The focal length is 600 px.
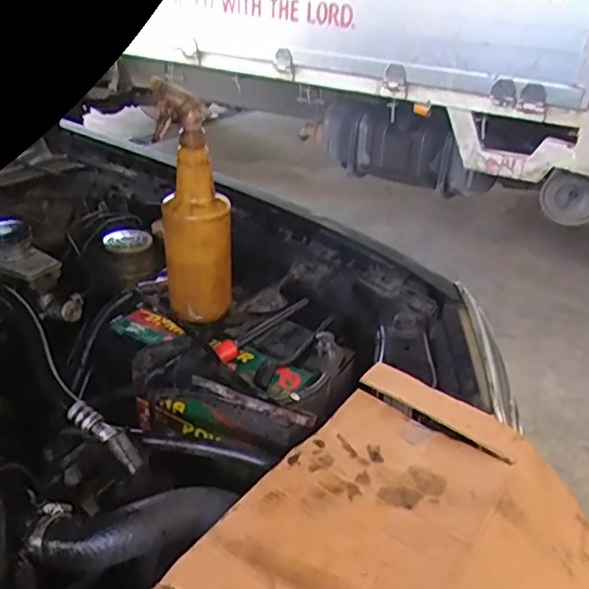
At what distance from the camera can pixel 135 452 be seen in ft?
2.088

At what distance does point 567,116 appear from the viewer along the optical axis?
246.2cm

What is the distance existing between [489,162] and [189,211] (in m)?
2.262

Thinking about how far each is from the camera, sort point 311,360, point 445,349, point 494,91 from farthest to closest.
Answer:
point 494,91
point 445,349
point 311,360

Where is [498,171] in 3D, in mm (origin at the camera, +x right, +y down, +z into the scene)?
(921, -554, 2690)

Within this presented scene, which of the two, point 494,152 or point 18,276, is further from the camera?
point 494,152

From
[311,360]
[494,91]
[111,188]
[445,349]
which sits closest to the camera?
[311,360]

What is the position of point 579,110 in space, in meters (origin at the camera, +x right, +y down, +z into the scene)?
(1.150, -0.743, 2.408)

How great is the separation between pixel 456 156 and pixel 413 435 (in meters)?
2.407

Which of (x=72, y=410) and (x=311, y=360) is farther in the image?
(x=311, y=360)

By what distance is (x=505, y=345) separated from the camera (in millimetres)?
2286

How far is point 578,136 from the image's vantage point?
8.060 feet

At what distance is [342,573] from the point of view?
0.516 m

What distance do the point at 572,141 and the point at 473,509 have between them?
7.681ft

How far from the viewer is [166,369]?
703 millimetres

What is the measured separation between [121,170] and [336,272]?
20.00 inches

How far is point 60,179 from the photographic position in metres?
1.159

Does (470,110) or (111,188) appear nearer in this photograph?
(111,188)

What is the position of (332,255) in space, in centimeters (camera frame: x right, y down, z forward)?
(6.0, -6.1, 93.6)

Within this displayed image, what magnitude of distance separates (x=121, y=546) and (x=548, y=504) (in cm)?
44.1

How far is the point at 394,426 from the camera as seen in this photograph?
0.651m

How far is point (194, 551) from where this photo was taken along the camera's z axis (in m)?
0.503

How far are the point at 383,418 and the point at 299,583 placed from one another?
0.208 metres
